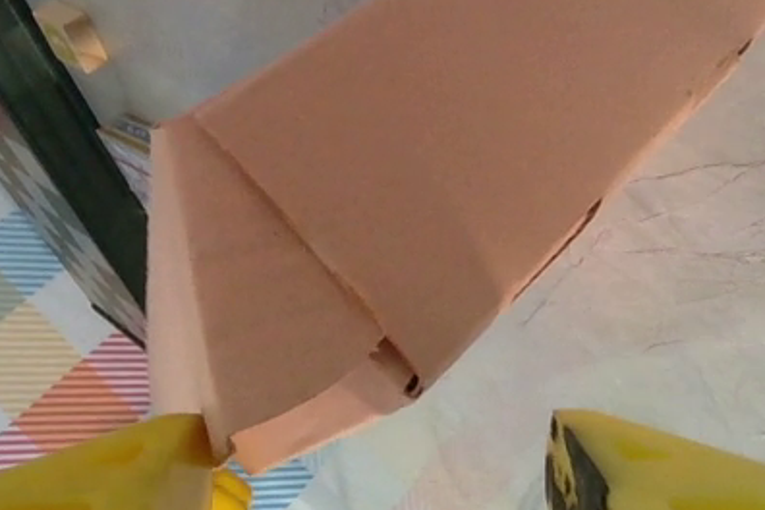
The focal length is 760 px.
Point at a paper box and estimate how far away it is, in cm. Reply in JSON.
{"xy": [356, 207], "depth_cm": 9.3}
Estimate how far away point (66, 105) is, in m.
0.46
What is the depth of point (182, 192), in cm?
9.1
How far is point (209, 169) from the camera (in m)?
0.09
